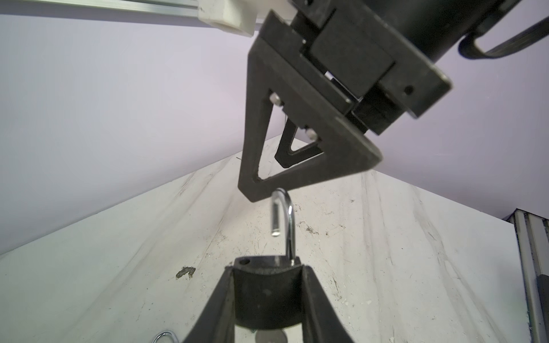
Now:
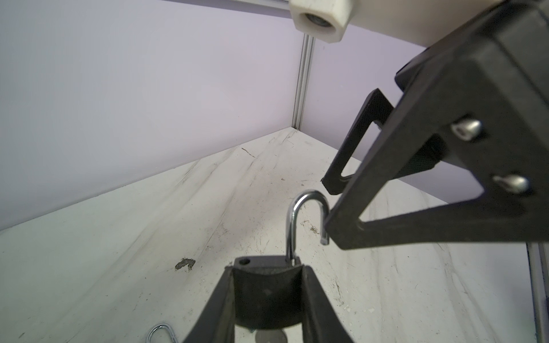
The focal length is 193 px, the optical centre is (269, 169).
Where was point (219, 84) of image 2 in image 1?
[211, 98]
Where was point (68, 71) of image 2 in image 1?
[65, 95]
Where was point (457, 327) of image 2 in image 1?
[451, 311]
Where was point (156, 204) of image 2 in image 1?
[155, 217]
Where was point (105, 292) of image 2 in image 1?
[108, 305]
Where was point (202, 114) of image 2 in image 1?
[195, 127]
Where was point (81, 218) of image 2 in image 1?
[81, 236]
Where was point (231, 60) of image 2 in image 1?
[221, 74]
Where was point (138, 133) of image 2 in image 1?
[135, 150]
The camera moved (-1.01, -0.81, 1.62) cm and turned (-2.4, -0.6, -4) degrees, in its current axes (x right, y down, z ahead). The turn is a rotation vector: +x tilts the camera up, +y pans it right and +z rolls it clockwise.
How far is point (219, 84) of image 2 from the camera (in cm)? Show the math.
Match in image 1: (211, 98)
Lens distortion: small, but non-square pixels can throw off triangulation
Estimated depth ≈ 55.6 cm
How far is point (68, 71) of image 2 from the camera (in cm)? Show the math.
Match in image 1: (65, 95)
Lens distortion: small, but non-square pixels can throw off triangulation
Estimated depth ≈ 34.7 cm
